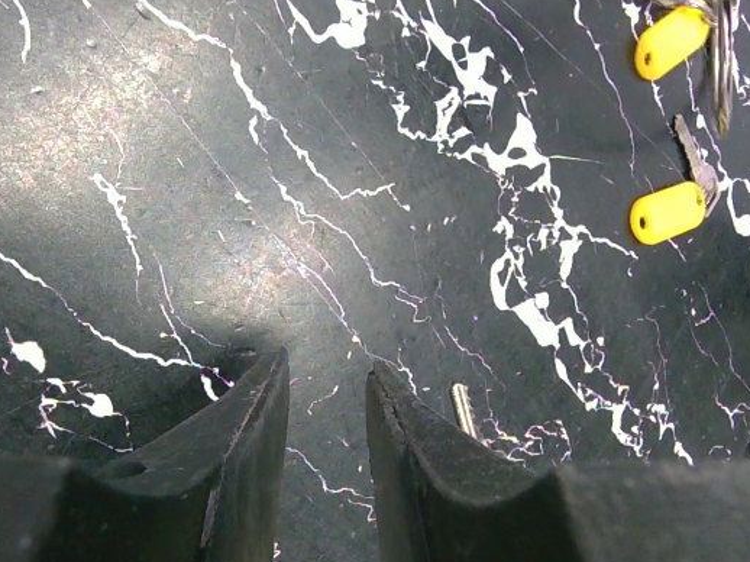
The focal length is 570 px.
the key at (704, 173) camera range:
27.5 cm
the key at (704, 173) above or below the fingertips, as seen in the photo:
Above
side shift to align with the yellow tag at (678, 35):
Right by 15.3 cm
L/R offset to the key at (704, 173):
Right by 18.5 cm
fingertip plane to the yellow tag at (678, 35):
16.4 cm
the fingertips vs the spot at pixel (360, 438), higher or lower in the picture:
Higher
